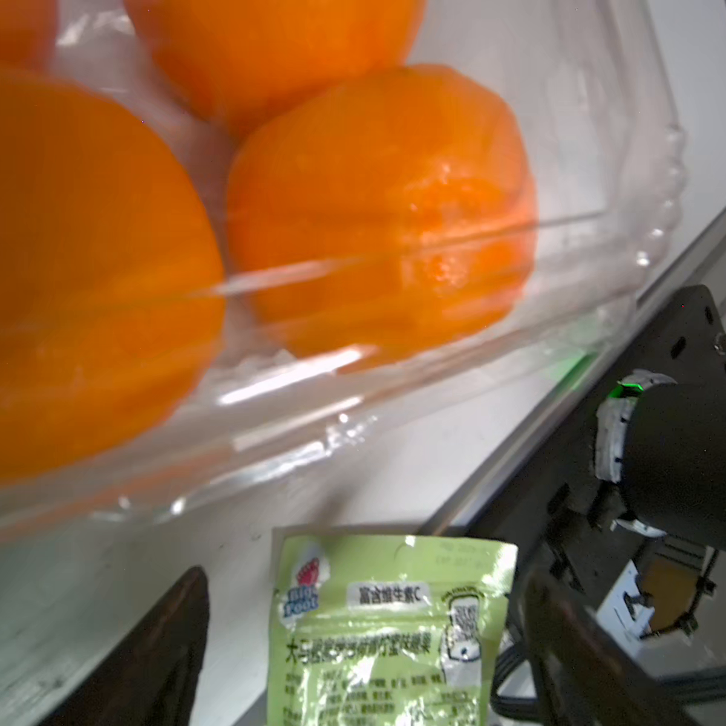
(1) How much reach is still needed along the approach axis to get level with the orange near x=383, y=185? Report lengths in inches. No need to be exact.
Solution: Still 1 in.
